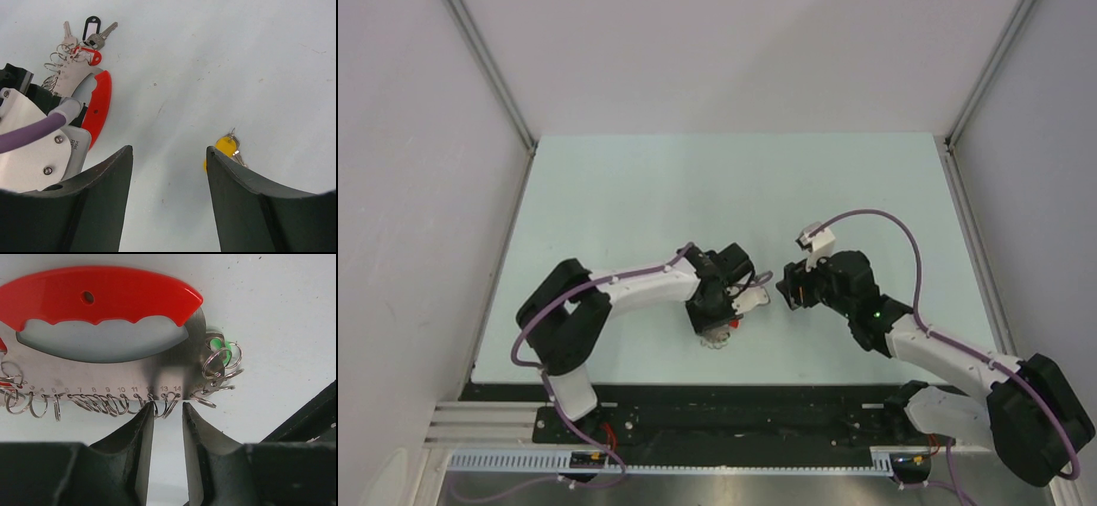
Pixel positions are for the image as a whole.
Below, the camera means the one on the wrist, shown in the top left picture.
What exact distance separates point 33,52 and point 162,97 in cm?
21.6

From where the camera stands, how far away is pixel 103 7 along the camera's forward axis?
1.014ft

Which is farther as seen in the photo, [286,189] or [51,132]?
[51,132]

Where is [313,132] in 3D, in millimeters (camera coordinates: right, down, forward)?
(162, 6, 230)

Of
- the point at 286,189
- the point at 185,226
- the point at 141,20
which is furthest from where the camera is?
the point at 141,20

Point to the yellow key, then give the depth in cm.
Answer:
[227, 147], 23.3 cm

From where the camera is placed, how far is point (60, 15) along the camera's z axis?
1.037ft

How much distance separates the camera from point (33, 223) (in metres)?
0.048

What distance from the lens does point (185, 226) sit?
0.226 m

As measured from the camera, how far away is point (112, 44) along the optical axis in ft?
0.957

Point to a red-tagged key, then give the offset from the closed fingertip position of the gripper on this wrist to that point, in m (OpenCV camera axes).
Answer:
(86, 53), offset (-0.118, -0.122, 0.142)

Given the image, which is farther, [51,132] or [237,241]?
[51,132]

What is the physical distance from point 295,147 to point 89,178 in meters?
0.226

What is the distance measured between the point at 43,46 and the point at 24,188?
267 mm

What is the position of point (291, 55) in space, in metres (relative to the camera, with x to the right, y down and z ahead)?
(0.151, -0.090, 0.253)

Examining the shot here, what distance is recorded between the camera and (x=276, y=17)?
267 mm

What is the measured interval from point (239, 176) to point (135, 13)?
0.293 meters

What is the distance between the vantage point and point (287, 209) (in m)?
0.047

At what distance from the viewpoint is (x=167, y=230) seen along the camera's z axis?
0.227m
